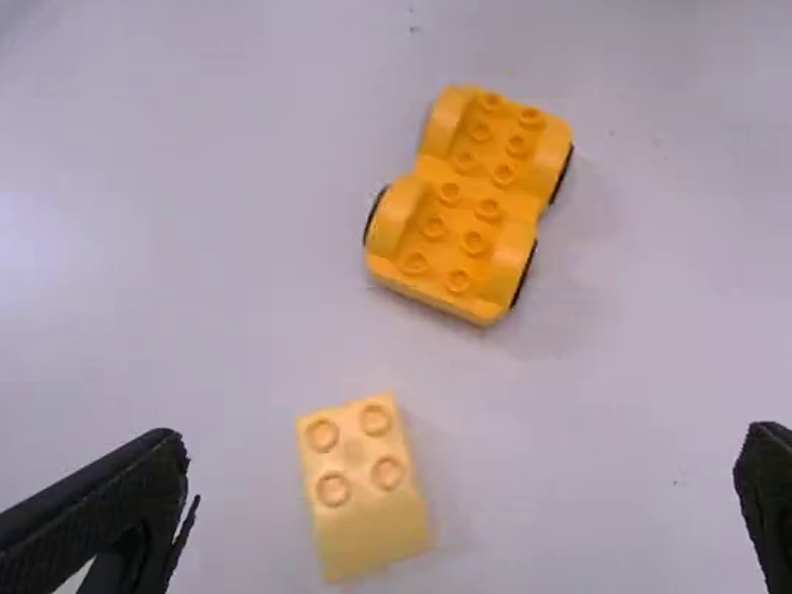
1. How far should the end effector advance along its axis to be level with the yellow block at (369, 522) in centimetres?
4.8 centimetres
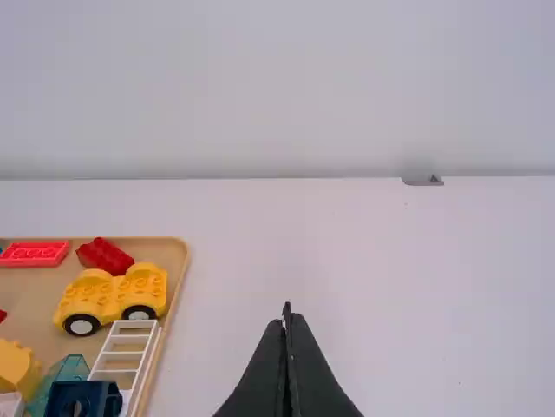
2. How far should the end effector advance along its axis to be level with the red studded block at (99, 254) in centimetres?
24.2 centimetres
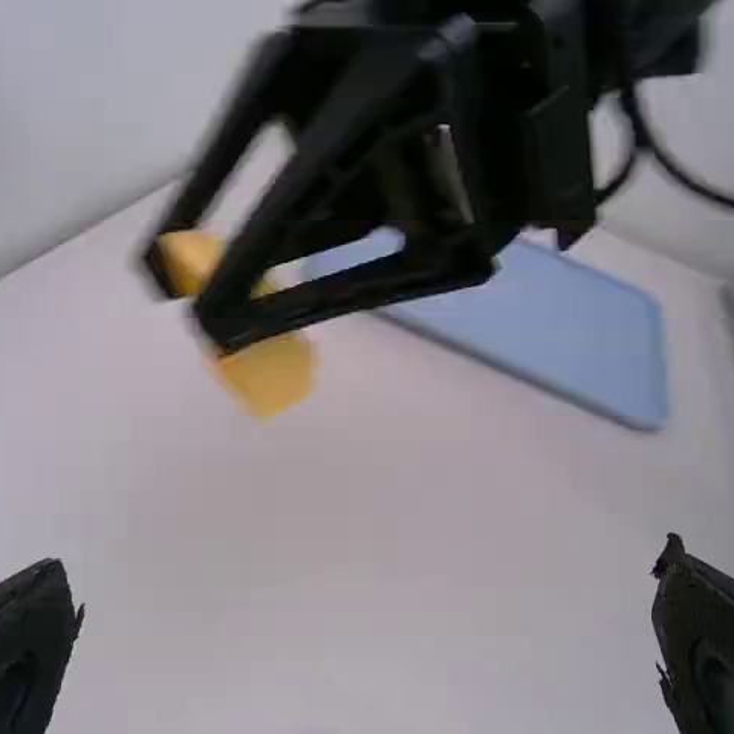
3. How far should the end effector advance along its axis to be level with the yellow block in centimetres?
8.4 centimetres
